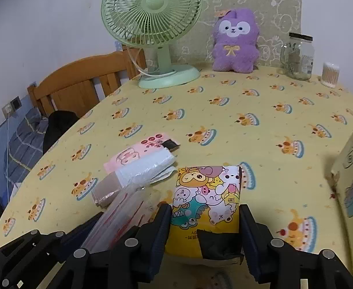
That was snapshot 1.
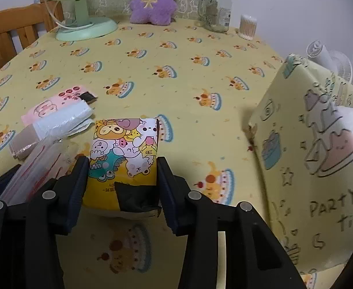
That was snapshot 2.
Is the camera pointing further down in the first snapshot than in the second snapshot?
no
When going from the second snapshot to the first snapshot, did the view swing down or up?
up
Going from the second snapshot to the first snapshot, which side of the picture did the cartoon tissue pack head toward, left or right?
right
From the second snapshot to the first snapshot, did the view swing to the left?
yes
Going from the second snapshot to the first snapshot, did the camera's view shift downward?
no
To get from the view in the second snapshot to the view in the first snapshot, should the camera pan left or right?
left
